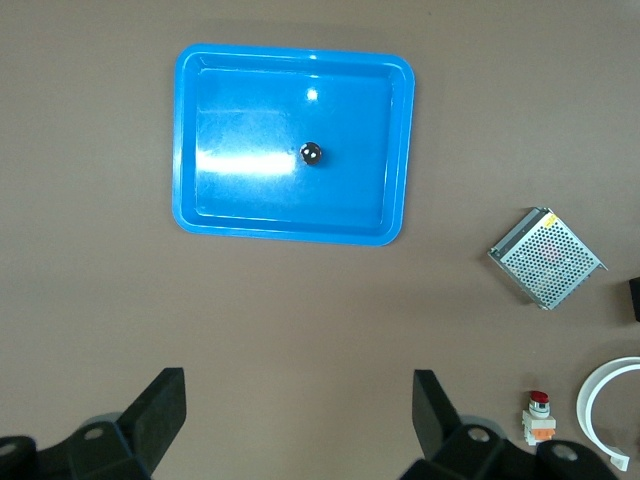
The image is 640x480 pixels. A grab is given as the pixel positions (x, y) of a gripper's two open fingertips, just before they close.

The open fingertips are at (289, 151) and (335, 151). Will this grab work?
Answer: Yes

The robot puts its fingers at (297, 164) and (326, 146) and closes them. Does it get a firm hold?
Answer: Yes

